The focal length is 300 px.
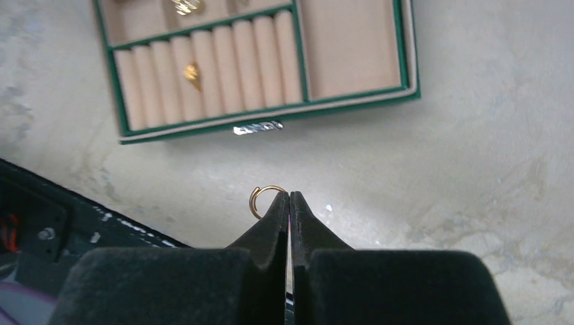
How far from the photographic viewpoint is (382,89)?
0.194 meters

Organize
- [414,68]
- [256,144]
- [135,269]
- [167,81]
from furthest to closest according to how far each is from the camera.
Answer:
[256,144] > [167,81] > [414,68] > [135,269]

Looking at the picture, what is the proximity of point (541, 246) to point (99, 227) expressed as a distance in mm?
424

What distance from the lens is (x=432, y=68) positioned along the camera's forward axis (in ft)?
0.786

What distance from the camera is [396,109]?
249 millimetres

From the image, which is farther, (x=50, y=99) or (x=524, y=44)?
(x=50, y=99)

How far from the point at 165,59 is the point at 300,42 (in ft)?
0.338

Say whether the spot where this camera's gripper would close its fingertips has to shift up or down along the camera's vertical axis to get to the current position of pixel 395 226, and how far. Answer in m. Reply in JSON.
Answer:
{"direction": "down", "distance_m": 0.038}

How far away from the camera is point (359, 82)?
8.35 inches

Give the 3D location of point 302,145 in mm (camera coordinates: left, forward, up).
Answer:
(-9, 267, 20)

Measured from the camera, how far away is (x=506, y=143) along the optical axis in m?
0.238

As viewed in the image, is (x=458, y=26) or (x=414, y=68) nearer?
(x=414, y=68)

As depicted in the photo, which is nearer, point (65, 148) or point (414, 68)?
point (414, 68)

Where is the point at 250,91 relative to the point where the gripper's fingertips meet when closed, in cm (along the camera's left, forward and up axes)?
(2.9, 6.2, 7.0)

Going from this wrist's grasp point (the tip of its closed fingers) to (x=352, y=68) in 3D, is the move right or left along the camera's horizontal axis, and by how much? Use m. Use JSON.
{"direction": "right", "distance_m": 0.045}

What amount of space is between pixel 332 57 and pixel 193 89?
0.106m

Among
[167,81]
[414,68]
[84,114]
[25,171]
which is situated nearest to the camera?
[414,68]

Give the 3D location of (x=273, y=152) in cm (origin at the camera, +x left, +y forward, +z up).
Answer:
(1.7, 27.3, 1.4)

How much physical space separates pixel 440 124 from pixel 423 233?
9.6cm

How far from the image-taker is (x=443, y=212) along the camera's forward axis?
10.04 inches

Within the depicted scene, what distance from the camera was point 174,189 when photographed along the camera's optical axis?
11.64 inches

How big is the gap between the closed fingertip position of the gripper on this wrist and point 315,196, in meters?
0.125

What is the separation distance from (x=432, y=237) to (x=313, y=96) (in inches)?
6.51

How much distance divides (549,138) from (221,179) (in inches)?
11.13

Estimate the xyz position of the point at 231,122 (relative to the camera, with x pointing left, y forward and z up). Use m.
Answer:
(0.044, 0.214, 0.032)

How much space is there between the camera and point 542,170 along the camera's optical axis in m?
0.237

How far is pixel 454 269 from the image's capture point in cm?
3.3
